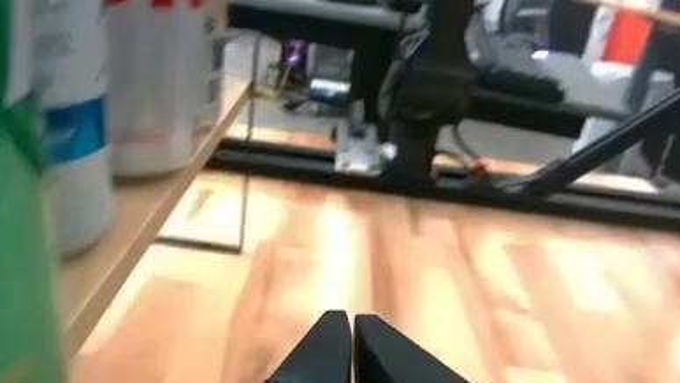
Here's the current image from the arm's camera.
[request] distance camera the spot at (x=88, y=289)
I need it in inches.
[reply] about 6.2 in
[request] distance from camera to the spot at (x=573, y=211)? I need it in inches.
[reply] about 25.8 in
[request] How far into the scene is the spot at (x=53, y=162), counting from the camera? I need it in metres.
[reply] about 0.150 m
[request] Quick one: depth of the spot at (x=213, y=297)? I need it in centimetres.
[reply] about 41.4 cm
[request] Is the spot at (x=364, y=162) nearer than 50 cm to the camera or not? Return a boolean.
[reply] false
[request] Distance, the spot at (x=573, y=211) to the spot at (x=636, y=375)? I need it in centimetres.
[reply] about 27.6 cm
